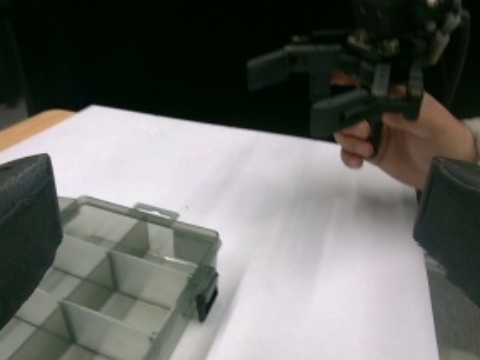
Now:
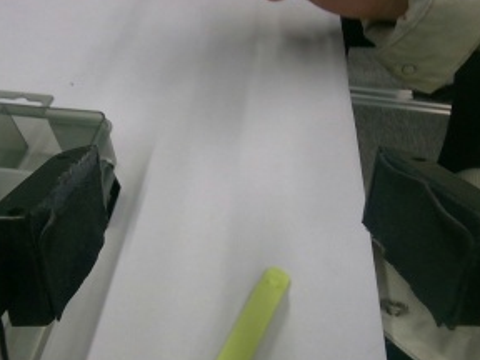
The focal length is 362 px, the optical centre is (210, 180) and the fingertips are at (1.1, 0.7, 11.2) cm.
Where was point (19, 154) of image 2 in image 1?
[141, 252]
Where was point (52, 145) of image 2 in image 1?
[168, 250]
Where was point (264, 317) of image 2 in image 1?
out of view
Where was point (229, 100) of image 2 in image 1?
[312, 240]
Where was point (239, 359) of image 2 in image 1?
out of view
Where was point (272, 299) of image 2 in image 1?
out of view
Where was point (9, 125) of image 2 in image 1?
[142, 229]
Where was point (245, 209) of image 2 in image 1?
[321, 333]
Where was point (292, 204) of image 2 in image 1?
[364, 338]
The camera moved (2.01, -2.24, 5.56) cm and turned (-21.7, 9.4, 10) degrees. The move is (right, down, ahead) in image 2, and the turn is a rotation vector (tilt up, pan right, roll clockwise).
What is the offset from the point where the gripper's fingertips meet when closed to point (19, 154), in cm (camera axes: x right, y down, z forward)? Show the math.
In image 1: (141, 252)
Lens distortion: small
Corrected for the turn = (141, 252) rotated by (21.7, -9.4, -10) degrees = (80, 131)
Parallax in x = 80 - 19 = 61 px
Pixels from centre = 80 - 210 = -130 px
Depth = (focal length * move right - pixels from centre * move ahead) / parallax = (362 * 2.01 - (-130) * 5.56) / 61 = (727.62 - (-722.8)) / 61 = 1450.42 / 61 = 23.8 cm
Right of the camera = (x - centre x) * depth / focal length = (19 - 210) * 23.8 / 362 = -12.6 cm
Down from the camera = (y - centre y) * depth / focal length = (154 - 180) * 23.8 / 362 = -1.7 cm
Offset = (right, down, depth) - fingertips = (-12.6, -1.7, 23.8) - (1.1, 0.7, 11.2) = (-13.7, -2.4, 12.6) cm
Between the fingers? no
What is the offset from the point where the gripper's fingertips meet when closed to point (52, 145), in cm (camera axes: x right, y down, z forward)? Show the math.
In image 1: (168, 250)
Lens distortion: small
Corrected for the turn = (168, 250) rotated by (21.7, -9.4, -10) degrees = (107, 124)
Parallax in x = 107 - 52 = 55 px
Pixels from centre = 107 - 210 = -103 px
Depth = (focal length * move right - pixels from centre * move ahead) / parallax = (362 * 2.01 - (-103) * 5.56) / 55 = (727.62 - (-572.68)) / 55 = 1300.3 / 55 = 23.6 cm
Right of the camera = (x - centre x) * depth / focal length = (52 - 210) * 23.6 / 362 = -10.3 cm
Down from the camera = (y - centre y) * depth / focal length = (145 - 180) * 23.6 / 362 = -2.3 cm
Offset = (right, down, depth) - fingertips = (-10.3, -2.3, 23.6) - (1.1, 0.7, 11.2) = (-11.4, -3.0, 12.4) cm
Between the fingers? no
